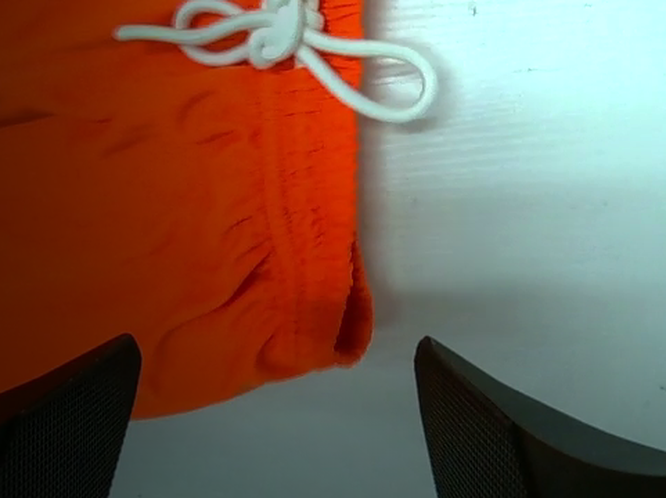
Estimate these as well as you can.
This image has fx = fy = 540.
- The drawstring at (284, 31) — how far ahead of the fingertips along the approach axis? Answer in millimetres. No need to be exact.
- 137 mm
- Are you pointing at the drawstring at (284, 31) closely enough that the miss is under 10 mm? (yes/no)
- no
